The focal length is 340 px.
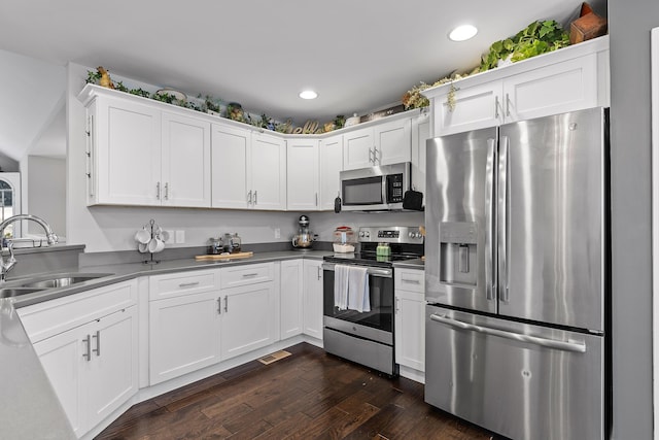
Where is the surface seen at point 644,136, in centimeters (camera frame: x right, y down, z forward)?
(148, -39, 161)

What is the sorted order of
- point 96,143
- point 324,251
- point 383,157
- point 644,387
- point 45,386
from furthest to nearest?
1. point 324,251
2. point 383,157
3. point 96,143
4. point 644,387
5. point 45,386

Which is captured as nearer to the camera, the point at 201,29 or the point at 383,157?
the point at 201,29

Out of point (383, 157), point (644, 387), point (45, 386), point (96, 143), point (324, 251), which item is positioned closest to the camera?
point (45, 386)

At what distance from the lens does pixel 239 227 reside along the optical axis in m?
3.71

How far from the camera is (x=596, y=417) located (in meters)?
1.67

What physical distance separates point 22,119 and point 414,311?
496 centimetres

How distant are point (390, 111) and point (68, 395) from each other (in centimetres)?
310

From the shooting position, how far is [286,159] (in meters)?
3.81

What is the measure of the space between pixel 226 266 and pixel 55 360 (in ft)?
4.21

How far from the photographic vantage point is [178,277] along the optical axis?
2.55 m

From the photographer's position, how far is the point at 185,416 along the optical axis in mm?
2193

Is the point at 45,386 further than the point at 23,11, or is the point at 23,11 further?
the point at 23,11

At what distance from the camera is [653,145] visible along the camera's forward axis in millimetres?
1587

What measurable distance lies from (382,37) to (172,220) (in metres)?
2.37

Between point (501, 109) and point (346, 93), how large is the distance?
1598 mm

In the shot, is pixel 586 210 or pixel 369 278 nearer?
pixel 586 210

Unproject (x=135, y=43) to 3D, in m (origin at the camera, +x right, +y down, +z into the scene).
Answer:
(-1.36, -1.23, 2.40)

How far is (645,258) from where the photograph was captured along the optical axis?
1.59 meters

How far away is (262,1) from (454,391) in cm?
260

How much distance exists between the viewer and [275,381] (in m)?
2.67

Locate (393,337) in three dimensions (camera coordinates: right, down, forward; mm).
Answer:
(509, 928, 2711)

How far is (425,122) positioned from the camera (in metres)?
2.93
